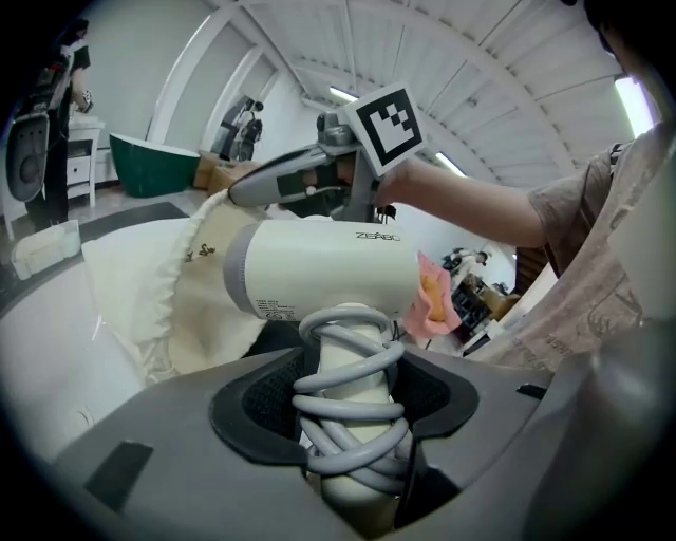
farther one between the spot at (479, 166) and the spot at (415, 300)	the spot at (479, 166)
distance between the spot at (407, 209) and the spot at (479, 166)	7 feet
Euclidean distance the spot at (226, 146) to the spot at (484, 306)	18 feet
farthest of the spot at (407, 209) and the spot at (484, 306)	the spot at (407, 209)
the spot at (226, 146) z-depth	7 feet
the spot at (245, 168) depth (from camera)	6 feet
